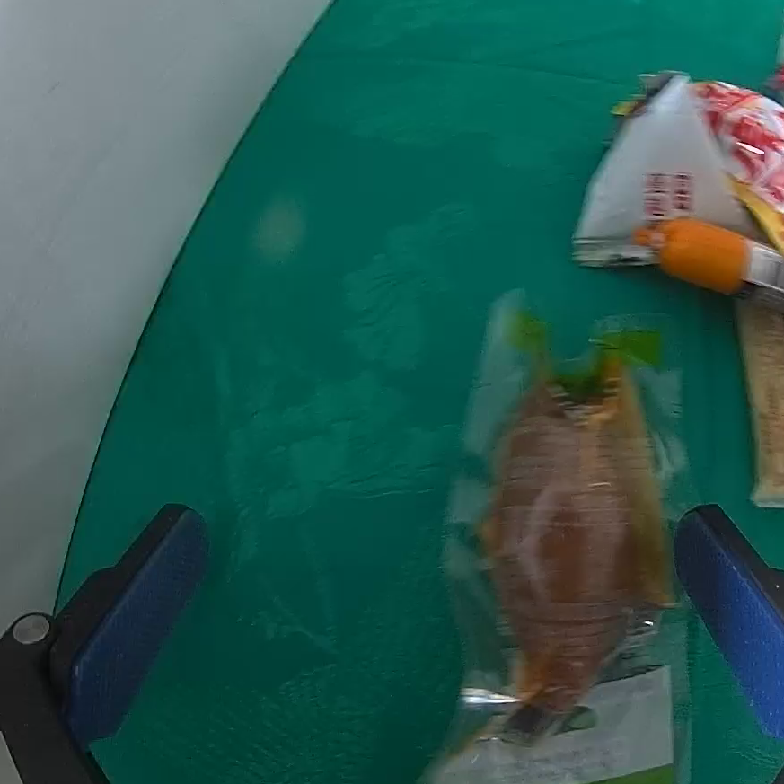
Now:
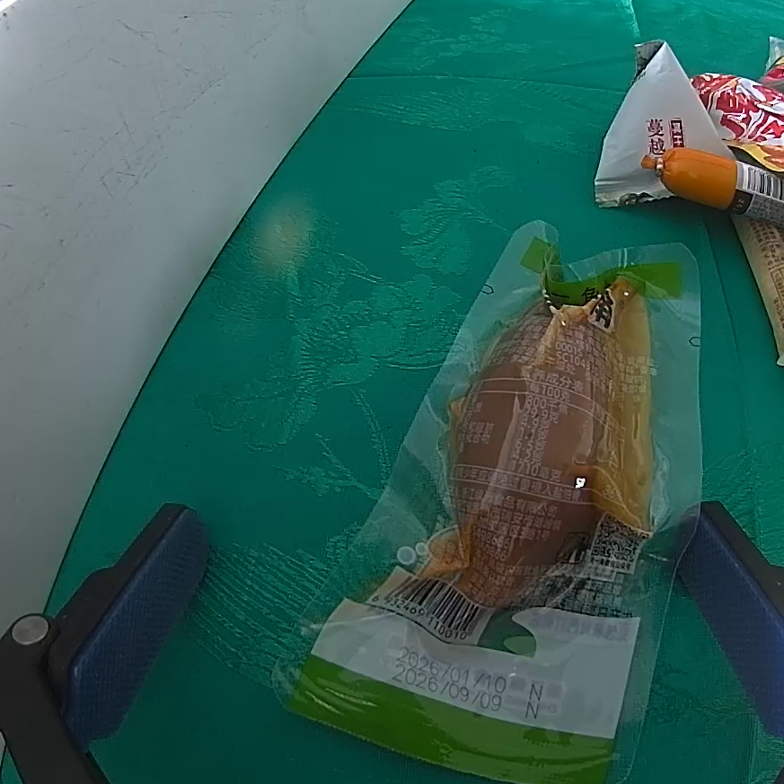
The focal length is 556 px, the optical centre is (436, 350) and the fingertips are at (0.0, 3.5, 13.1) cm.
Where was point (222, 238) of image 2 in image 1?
[147, 308]
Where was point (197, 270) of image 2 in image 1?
[124, 353]
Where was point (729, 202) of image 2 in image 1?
[733, 290]
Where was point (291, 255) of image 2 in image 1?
[219, 336]
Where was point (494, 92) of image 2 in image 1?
[466, 84]
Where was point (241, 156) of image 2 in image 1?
[172, 186]
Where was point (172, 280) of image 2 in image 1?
[104, 355]
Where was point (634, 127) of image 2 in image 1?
[631, 178]
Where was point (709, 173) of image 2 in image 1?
[714, 257]
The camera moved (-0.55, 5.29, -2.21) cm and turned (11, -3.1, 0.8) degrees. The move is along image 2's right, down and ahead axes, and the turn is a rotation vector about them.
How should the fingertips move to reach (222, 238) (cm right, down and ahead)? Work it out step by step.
Same point in image 1: (147, 308)
Lens distortion: significant, but it mostly cancels in the depth
Without the rotation = (147, 308) rotated by (-11, 3.1, -0.8) degrees = (183, 419)
Parallax in y = 419 - 238 = 181 px
Pixels from centre = 419 - 350 = 69 px
Depth = (focal length * move down - pixels from centre * move ahead) / parallax = (556 * 5.29 - 69 * (-2.21)) / 181 = (2941.24 - (-152.49)) / 181 = 3093.73 / 181 = 17.1 cm
Right of the camera ~ -7.1 cm
Down from the camera ~ -3.7 cm
Offset = (right, down, depth) - fingertips = (-7.1, -3.7, 17.1) - (0.0, 3.5, 13.1) = (-7.1, -7.2, 4.0) cm
Between the fingers? no
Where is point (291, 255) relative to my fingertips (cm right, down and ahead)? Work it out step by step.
Same point in image 1: (219, 336)
Lens distortion: small
Without the rotation = (219, 336) rotated by (-11, 3.1, -0.8) degrees = (251, 446)
Parallax in y = 446 - 255 = 191 px
Pixels from centre = 446 - 350 = 96 px
Depth = (focal length * move down - pixels from centre * move ahead) / parallax = (556 * 5.29 - 96 * (-2.21)) / 191 = (2941.24 - (-212.16)) / 191 = 3153.4 / 191 = 16.5 cm
Right of the camera ~ -4.5 cm
Down from the camera ~ -2.9 cm
Offset = (right, down, depth) - fingertips = (-4.5, -2.9, 16.5) - (0.0, 3.5, 13.1) = (-4.5, -6.4, 3.4) cm
Between the fingers? no
